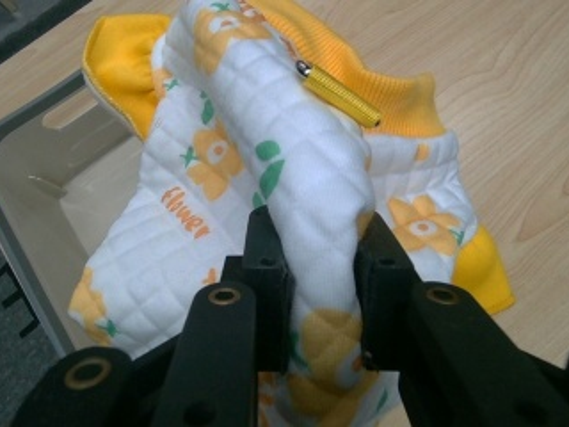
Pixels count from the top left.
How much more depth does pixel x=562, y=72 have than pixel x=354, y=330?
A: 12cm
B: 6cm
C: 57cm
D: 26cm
D
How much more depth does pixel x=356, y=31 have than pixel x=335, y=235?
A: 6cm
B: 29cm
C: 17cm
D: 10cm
B
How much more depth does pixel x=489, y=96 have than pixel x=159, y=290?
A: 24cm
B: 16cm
A
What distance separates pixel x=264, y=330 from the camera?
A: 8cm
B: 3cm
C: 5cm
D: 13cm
A
